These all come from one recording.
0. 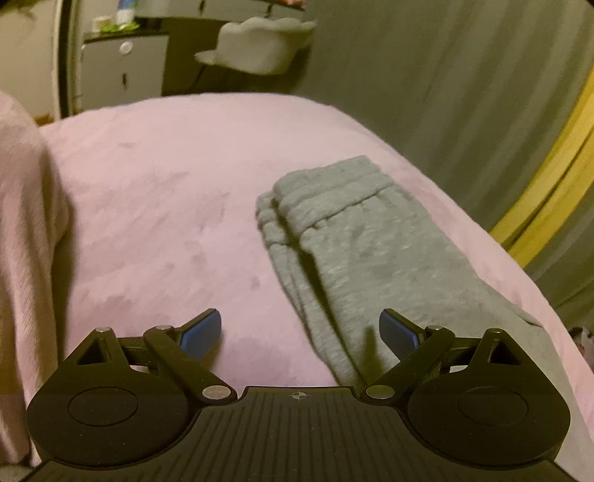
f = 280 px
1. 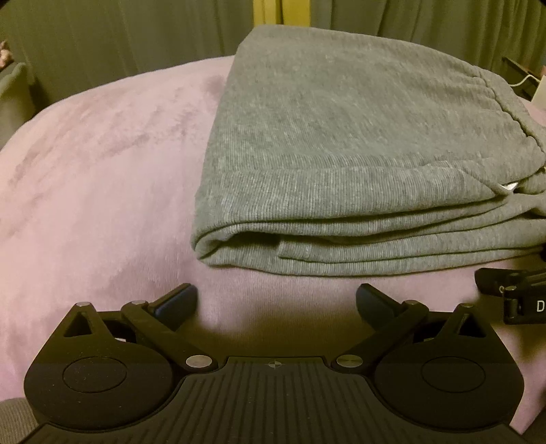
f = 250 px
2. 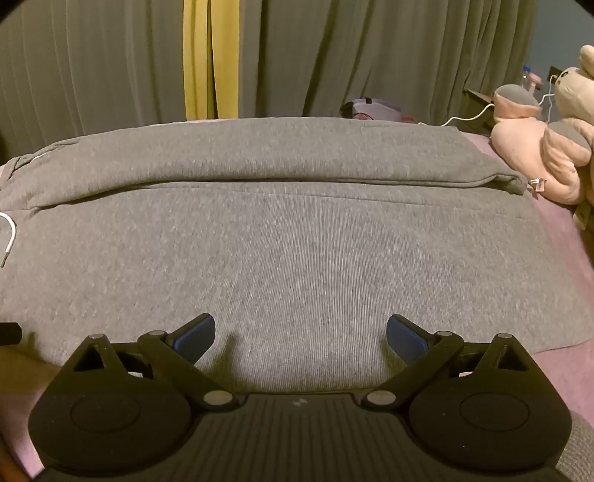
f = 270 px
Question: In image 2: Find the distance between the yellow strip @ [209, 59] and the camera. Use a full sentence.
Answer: The estimated depth of the yellow strip @ [209, 59] from the camera is 87.4 cm.

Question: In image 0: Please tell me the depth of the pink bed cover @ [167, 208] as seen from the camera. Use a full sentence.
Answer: The scene depth at the pink bed cover @ [167, 208] is 22.4 cm.

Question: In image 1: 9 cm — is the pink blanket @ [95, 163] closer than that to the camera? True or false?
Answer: false

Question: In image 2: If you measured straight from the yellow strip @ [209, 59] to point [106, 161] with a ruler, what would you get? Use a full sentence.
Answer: The estimated distance from point [106, 161] to the yellow strip @ [209, 59] is 87.6 cm.

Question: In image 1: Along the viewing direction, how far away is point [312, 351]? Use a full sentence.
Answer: The camera is separated from point [312, 351] by 13.0 cm.

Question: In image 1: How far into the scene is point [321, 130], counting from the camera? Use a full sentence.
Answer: Point [321, 130] has a depth from the camera of 16.2 cm.

